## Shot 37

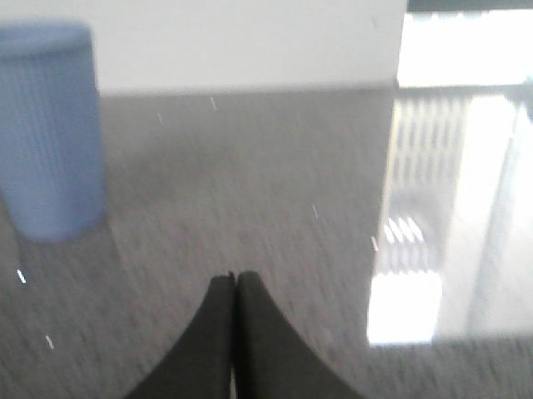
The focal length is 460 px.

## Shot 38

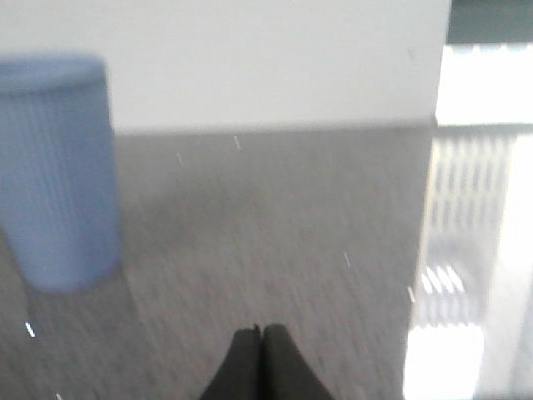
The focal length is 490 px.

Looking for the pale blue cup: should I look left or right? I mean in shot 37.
Left

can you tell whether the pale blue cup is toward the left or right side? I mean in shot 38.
Left

